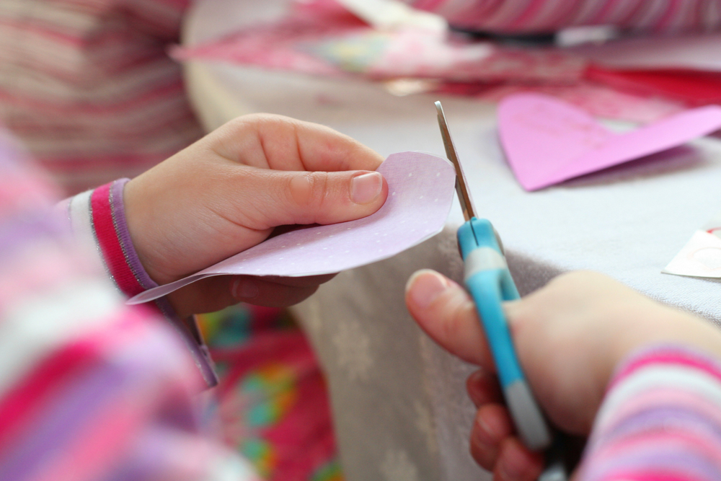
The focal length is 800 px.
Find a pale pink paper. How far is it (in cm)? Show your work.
Position in the image: (350, 239)
Edges: (131, 302), (454, 184)
Size in the image = sqrt((454 - 131)^2 + (302 - 184)^2) = 344 px
Physical size: about 10.5 cm
Distance = focal length * physical size / size in the image = 800 * 10.5 / 344 = 24.4 cm
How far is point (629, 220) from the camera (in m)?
0.269
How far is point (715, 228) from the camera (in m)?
0.255
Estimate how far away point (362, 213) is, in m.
0.259
